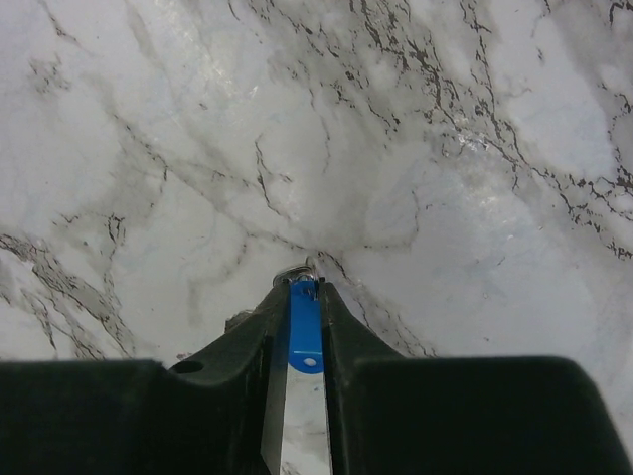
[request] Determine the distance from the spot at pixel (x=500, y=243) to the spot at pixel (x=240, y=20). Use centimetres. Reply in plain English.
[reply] 12 cm
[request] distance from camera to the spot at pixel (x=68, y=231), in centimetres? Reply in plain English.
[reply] It's 17 cm away.
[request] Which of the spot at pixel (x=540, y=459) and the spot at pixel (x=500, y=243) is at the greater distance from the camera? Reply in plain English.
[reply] My answer is the spot at pixel (x=500, y=243).
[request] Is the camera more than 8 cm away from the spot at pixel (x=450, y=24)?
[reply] Yes
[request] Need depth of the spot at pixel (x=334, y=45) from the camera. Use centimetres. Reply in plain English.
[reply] Looks like 13 cm.
